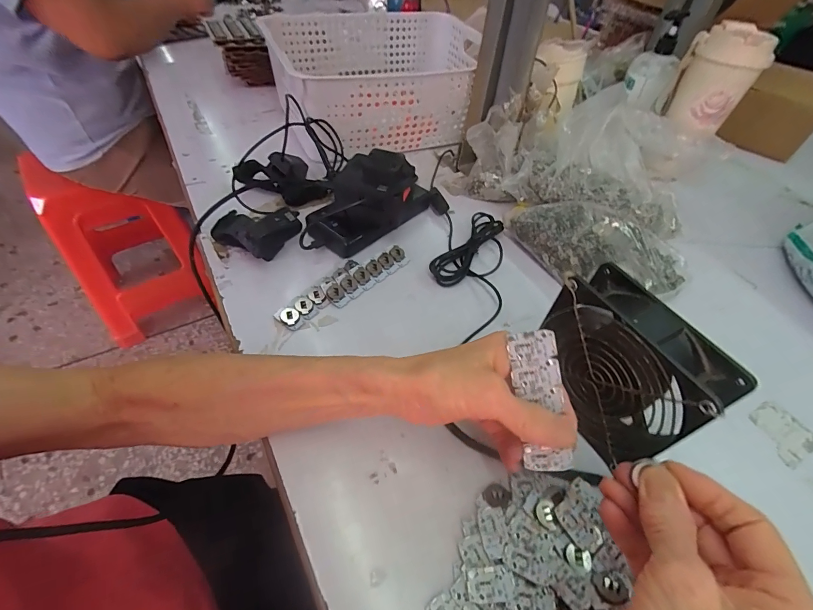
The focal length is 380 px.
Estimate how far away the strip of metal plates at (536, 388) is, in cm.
24.1
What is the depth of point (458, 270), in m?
0.435
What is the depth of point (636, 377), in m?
0.261
